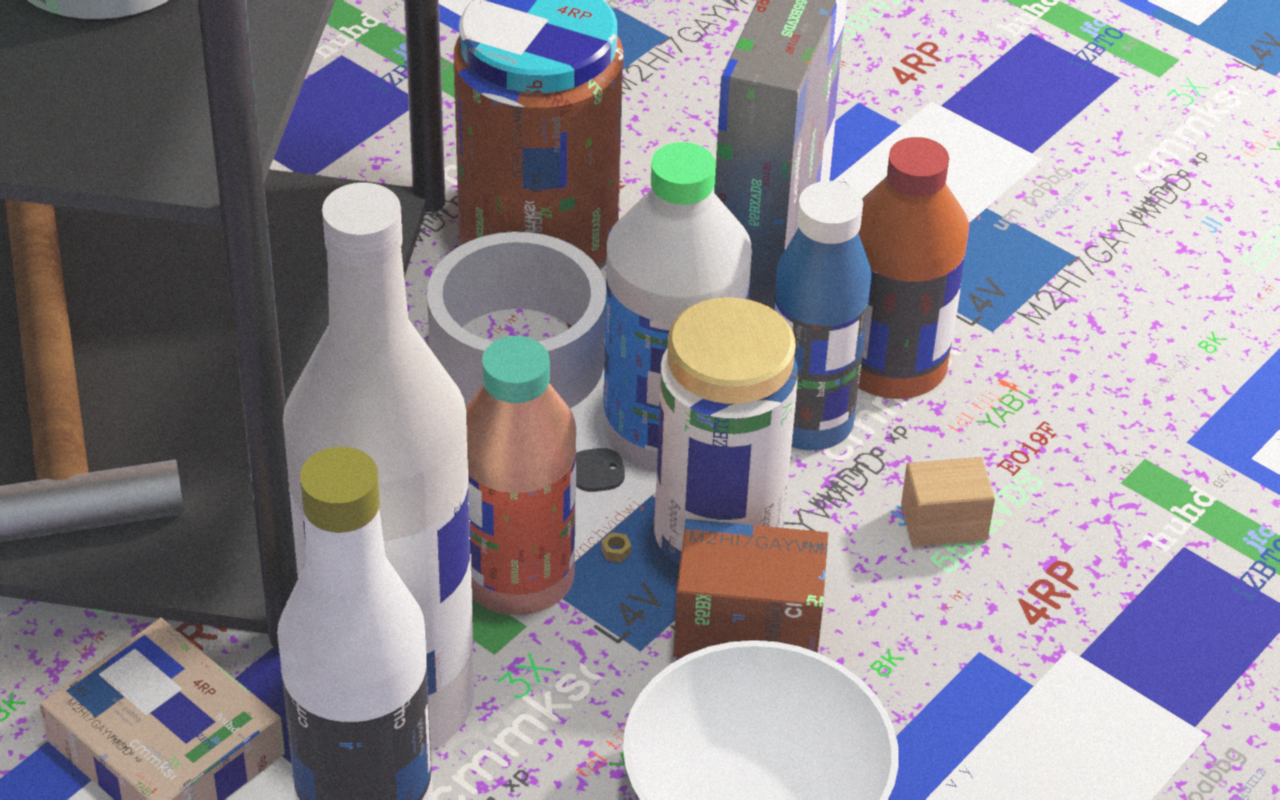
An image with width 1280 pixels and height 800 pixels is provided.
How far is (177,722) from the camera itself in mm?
1218

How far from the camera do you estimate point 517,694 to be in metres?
1.270

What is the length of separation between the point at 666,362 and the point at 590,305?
0.449ft

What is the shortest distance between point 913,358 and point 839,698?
0.222m

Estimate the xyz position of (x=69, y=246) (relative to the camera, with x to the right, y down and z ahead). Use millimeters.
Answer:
(-307, -83, 1465)

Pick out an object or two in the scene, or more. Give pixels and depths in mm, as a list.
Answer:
- jar [539, 120]: 1379 mm

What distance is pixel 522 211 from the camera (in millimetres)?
1424

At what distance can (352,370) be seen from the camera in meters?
1.092

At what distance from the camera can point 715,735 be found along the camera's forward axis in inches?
49.20

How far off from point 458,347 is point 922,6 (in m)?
0.436

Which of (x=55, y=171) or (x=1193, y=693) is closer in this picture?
(x=55, y=171)

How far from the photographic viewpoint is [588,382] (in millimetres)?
1401

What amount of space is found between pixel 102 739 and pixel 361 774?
0.142 m

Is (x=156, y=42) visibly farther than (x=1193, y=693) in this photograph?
No

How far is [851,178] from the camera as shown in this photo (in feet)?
5.034

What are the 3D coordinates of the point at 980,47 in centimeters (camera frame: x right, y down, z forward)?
(20.3, -21.0, 162.1)

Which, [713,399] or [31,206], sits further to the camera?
[31,206]

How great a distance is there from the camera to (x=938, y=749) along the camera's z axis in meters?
1.254
